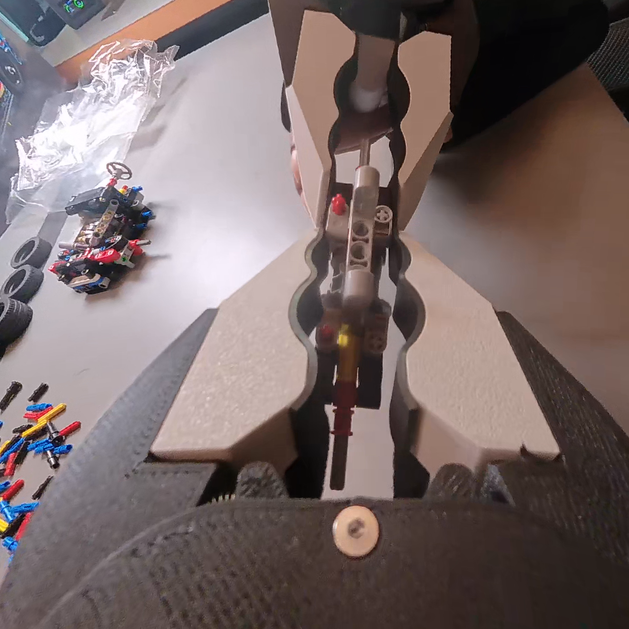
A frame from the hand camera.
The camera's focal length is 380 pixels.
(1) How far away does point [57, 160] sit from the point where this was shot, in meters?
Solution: Around 0.492 m.
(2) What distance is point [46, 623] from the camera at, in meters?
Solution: Close to 0.053 m.
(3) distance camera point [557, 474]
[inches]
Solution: 2.4 in, roughly.
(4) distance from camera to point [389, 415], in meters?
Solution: Point [389, 415] sits about 0.209 m away.
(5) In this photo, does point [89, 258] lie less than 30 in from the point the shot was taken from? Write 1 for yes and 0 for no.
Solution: 1
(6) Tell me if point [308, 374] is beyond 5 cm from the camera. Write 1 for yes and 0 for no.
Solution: 1
